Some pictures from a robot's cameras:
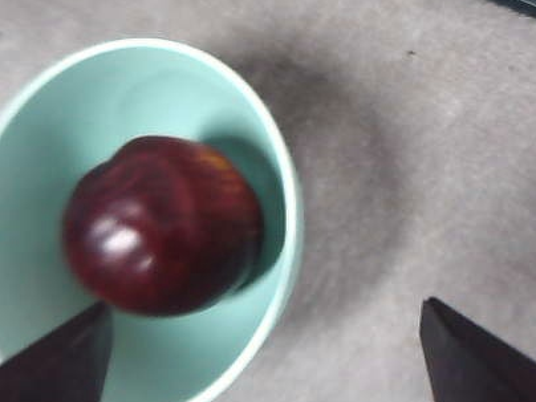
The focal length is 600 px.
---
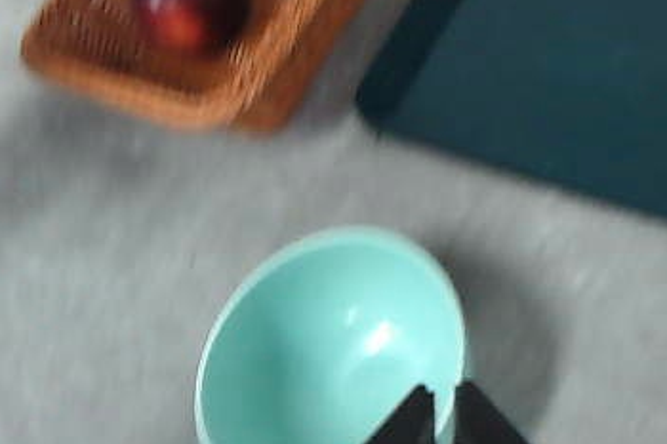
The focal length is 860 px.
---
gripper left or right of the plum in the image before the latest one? Right
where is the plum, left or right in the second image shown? Left
